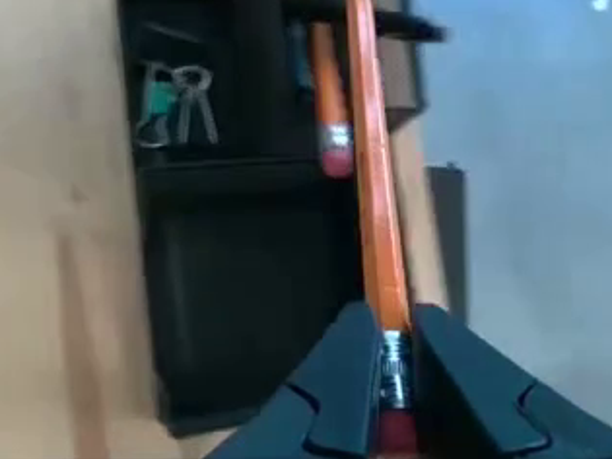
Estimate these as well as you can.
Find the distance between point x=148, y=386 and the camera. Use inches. 11.1 inches
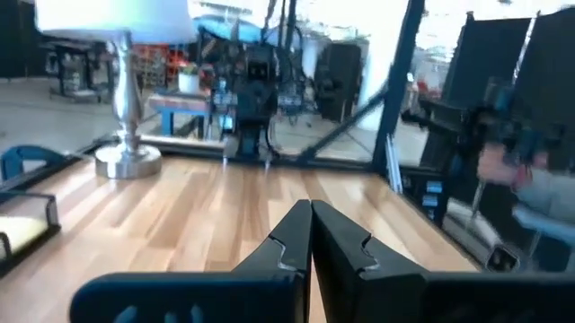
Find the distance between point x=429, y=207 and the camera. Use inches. 33.3 inches
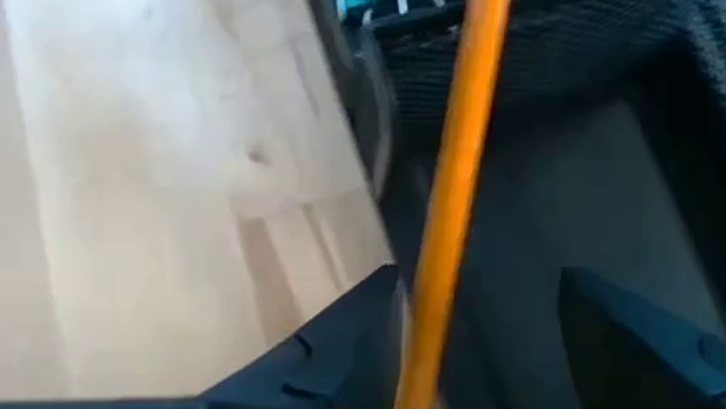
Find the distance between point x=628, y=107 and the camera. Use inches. 6.3 inches
